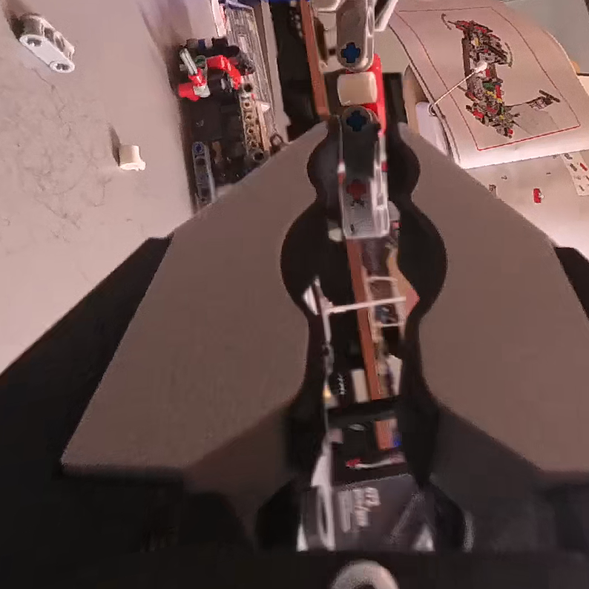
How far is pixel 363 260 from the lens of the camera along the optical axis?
1.82 m

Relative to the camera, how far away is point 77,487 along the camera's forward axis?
0.07m

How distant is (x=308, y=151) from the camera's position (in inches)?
4.59

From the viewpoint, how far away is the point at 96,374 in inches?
3.15

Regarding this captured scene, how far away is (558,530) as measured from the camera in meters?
0.06

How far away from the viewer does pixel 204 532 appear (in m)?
0.06

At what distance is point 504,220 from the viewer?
0.10m
